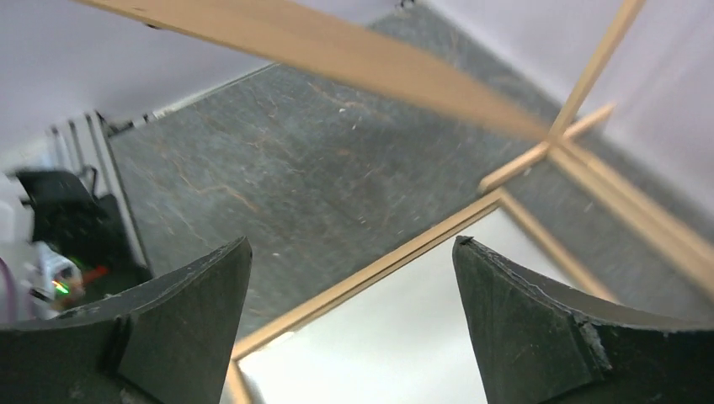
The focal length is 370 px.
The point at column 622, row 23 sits 15.0 inches from the camera.
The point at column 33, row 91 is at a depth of 24.1 inches.
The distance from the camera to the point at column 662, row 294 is 17.8 inches.
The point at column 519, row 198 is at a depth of 21.1 inches.
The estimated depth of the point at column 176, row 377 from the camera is 3.4 inches.
